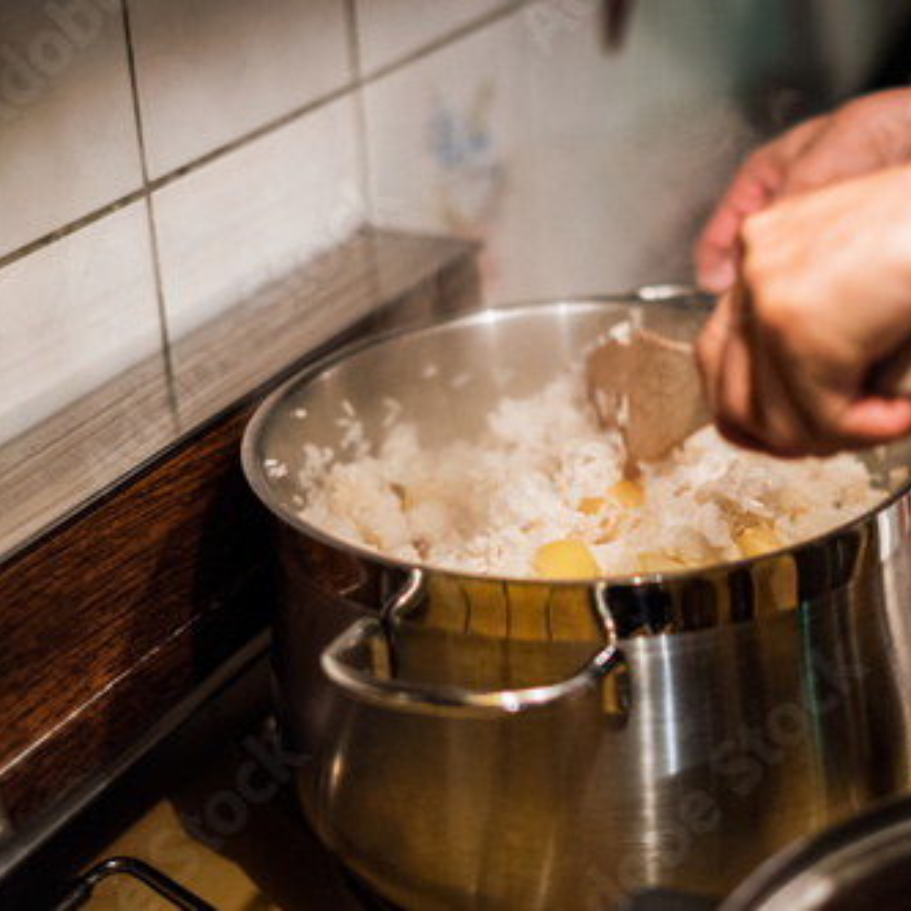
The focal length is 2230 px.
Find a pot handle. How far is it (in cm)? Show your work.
Location: (463, 696)
Opposite edges: (321, 660), (625, 679)
Span in pixels = sqrt((625 - 321)^2 + (679 - 660)^2) = 305 px
Physical span ≈ 9.8 cm
Distance from the camera = focal length * physical span / span in pixels = 2230 * 9.8 / 305 = 71.7 cm
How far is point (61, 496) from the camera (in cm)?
79.9
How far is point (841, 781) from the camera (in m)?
0.77
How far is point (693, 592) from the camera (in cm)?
72.5
